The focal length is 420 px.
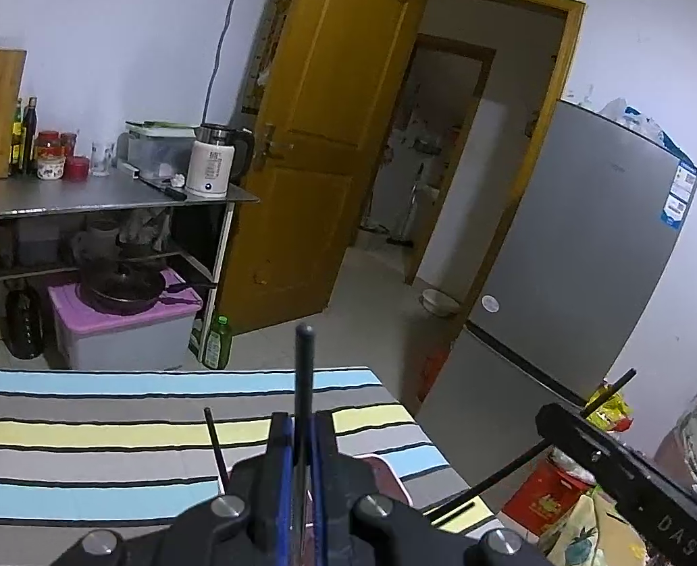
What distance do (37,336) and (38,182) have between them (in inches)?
24.38

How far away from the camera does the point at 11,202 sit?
0.83 m

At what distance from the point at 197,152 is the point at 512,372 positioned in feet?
4.00

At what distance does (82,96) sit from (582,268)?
1709 mm

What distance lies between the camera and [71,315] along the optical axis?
1120 millimetres

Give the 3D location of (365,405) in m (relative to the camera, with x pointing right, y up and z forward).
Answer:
(0.029, -0.191, 0.630)

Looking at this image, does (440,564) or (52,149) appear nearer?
(440,564)

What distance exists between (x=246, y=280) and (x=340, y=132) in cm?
78.7

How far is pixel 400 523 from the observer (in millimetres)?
71

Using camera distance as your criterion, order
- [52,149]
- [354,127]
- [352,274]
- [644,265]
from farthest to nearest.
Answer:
[352,274] → [354,127] → [52,149] → [644,265]

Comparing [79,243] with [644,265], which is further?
[79,243]

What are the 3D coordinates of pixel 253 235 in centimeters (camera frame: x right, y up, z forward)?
(-38.8, 19.8, 167.8)

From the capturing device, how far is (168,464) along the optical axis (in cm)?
39.5

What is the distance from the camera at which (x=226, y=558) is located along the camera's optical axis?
0.06m

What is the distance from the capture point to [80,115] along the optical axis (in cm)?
116.8

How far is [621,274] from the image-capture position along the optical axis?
99.1 cm

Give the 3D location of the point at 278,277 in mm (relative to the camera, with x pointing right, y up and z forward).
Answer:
(-330, 27, 1952)

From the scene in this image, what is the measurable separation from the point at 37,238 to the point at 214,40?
1.05 metres

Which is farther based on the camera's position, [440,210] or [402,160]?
[402,160]

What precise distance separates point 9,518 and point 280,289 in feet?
5.83

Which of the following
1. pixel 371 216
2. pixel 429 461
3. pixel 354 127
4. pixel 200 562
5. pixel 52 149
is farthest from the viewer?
pixel 371 216

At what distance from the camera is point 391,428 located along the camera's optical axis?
58.8 cm

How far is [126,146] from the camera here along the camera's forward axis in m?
1.35
